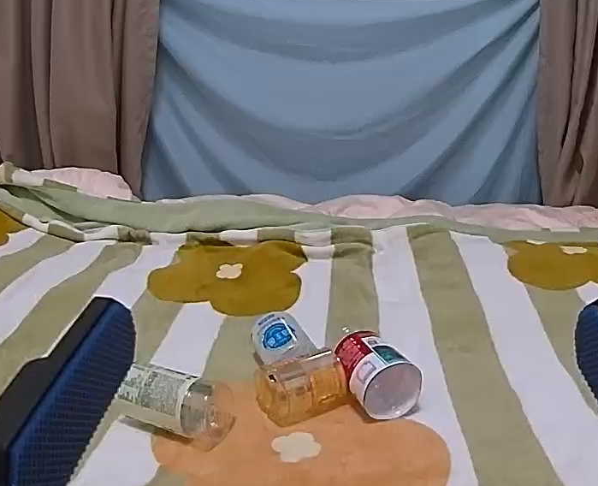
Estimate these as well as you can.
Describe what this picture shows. Several small plastic containers lie on a patterned blanket between two gripper jaws, with curtains hanging behind.
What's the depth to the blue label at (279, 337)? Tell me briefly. Somewhere near 0.537 meters.
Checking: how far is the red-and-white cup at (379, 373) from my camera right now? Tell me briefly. Close to 0.460 meters.
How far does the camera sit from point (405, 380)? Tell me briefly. Somewhere near 0.469 meters.
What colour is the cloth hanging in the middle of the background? Light blue
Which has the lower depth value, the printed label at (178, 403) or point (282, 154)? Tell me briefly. The printed label at (178, 403), I think.
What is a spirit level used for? It is used to check whether a surface is level or upright.
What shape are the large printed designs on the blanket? Flower shapes
